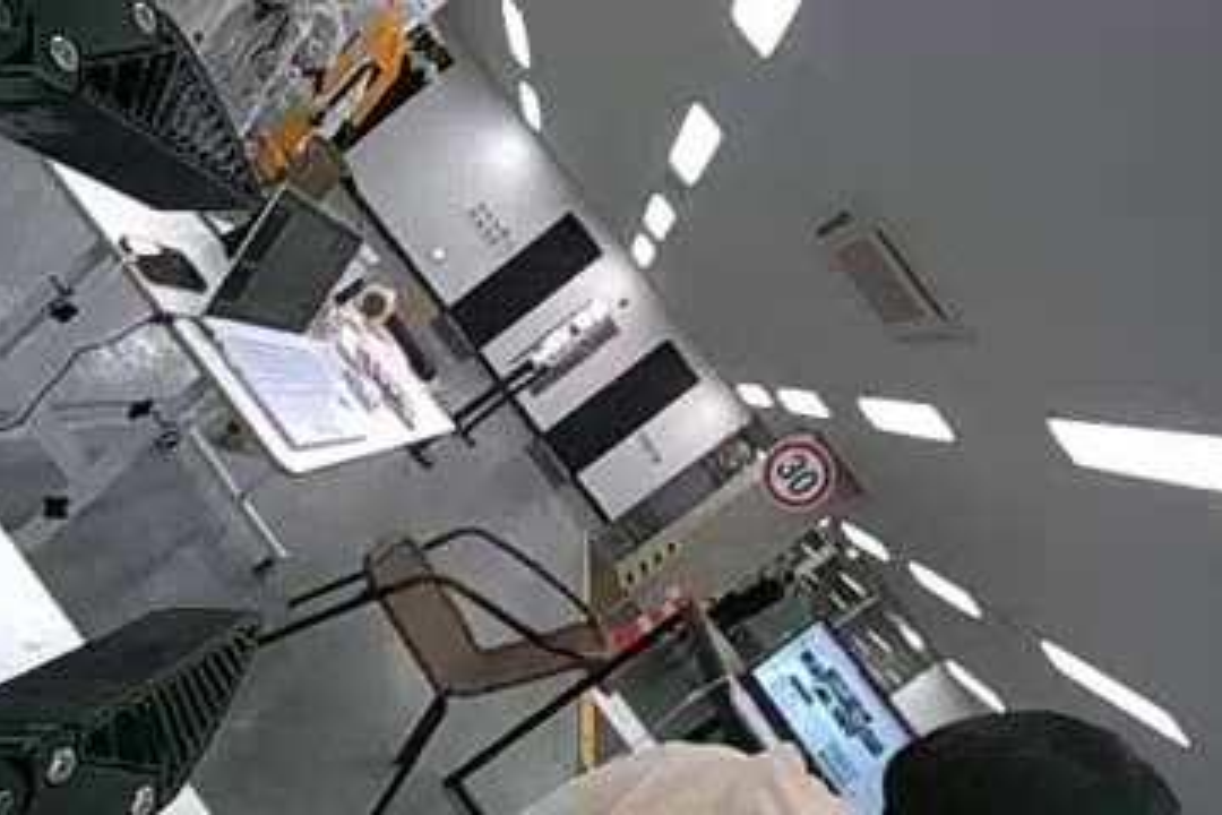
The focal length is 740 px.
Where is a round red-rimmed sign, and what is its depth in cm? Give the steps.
Location: (799, 473)
Edge pixels: (801, 436), (801, 511)
Span in pixels = 511 - 436 = 75 px
Actual span ≈ 47.3 cm
Depth = focal length · actual span / span in pixels = 740 · 47.3 / 75 = 466.7 cm
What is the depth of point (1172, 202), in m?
2.152
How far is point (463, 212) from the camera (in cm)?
842.7
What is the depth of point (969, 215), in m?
3.032
